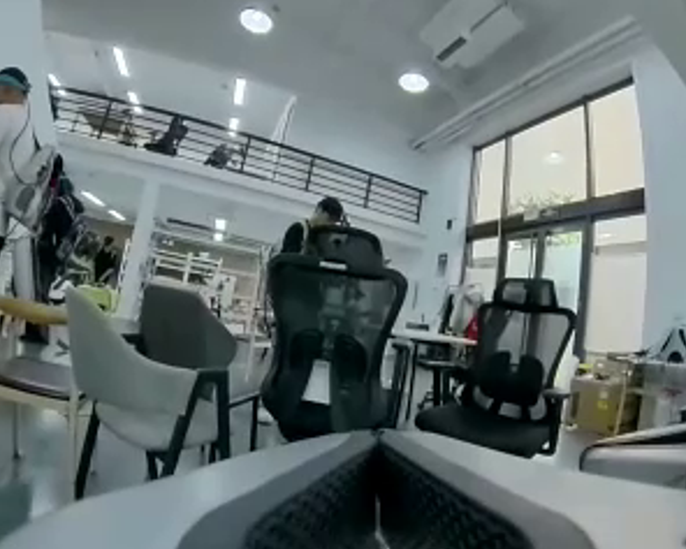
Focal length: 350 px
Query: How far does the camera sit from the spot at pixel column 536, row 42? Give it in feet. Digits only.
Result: 13.4
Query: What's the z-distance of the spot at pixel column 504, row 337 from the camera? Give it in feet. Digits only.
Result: 5.4
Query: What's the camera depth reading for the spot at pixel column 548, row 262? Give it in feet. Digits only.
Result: 14.5
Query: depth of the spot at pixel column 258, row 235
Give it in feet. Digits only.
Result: 21.6
